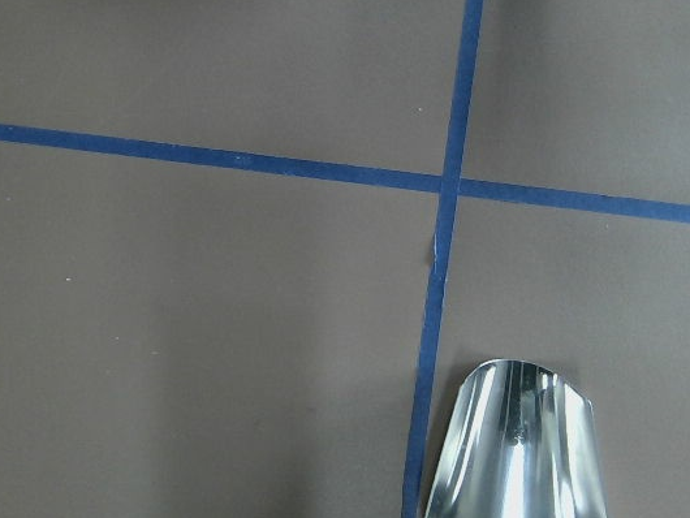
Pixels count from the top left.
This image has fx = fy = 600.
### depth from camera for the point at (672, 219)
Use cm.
33.7 cm

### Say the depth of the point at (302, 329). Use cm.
34.7 cm

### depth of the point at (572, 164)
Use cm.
33.7 cm

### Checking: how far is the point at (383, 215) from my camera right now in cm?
34.3 cm

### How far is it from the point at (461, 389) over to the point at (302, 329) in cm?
9.4 cm

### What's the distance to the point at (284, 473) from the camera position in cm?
35.1 cm

